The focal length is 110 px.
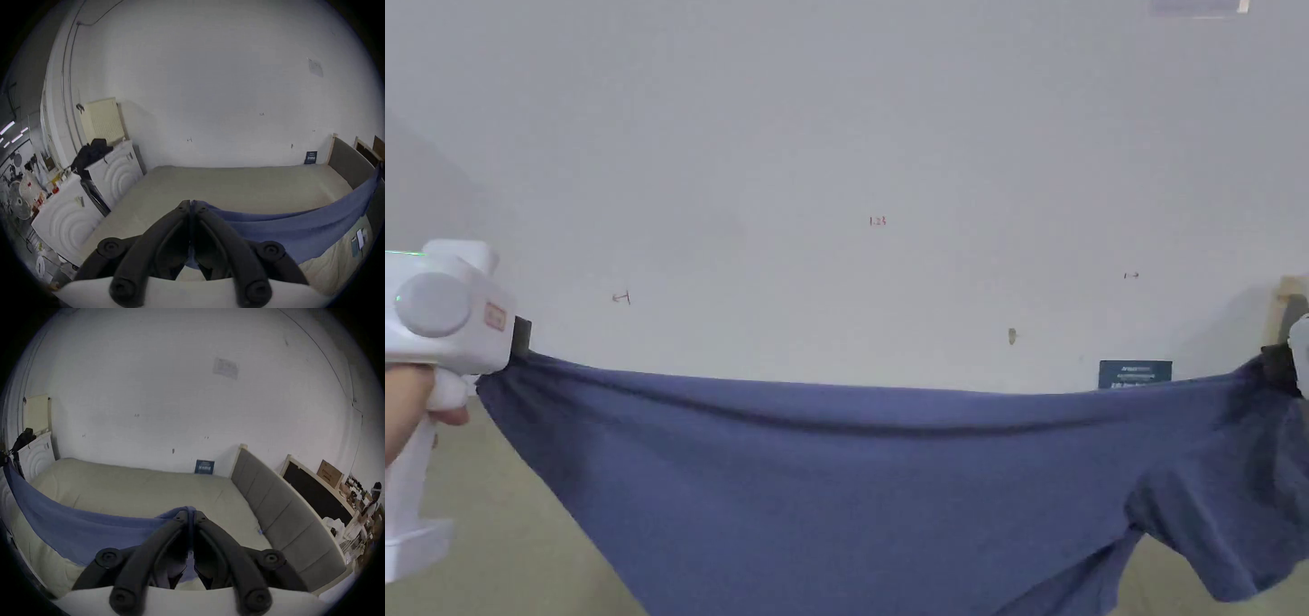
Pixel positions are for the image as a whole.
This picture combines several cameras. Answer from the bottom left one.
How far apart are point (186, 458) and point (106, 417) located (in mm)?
824

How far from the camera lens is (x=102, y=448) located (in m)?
0.862

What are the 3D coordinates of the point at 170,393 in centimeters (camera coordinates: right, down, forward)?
(-17.1, -52.5, 76.7)

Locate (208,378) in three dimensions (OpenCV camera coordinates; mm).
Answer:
(122, -660, 736)

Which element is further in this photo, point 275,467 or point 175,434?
point 275,467

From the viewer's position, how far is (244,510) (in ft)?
2.115

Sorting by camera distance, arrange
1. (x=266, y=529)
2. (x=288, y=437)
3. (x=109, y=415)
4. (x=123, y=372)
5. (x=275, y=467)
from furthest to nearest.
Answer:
(x=275, y=467)
(x=288, y=437)
(x=109, y=415)
(x=123, y=372)
(x=266, y=529)

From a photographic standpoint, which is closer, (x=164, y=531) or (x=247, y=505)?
(x=164, y=531)

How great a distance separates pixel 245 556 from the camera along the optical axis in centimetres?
4.4

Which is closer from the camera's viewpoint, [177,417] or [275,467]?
[177,417]

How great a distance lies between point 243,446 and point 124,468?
1092mm

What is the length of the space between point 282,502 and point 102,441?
4.626 feet

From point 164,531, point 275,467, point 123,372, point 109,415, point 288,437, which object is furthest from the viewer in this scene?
point 275,467

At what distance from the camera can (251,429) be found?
95.9 cm

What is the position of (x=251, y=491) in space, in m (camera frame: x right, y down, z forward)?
(0.403, 0.206, 0.708)

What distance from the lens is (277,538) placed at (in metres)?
0.382

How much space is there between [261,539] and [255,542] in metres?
0.042

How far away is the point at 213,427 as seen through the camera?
921 millimetres

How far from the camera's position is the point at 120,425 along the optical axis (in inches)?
32.07

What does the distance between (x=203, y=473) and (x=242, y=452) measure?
41.3 centimetres

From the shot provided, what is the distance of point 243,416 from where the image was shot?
90.1 centimetres

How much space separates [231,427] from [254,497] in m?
0.609

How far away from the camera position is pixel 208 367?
693 mm
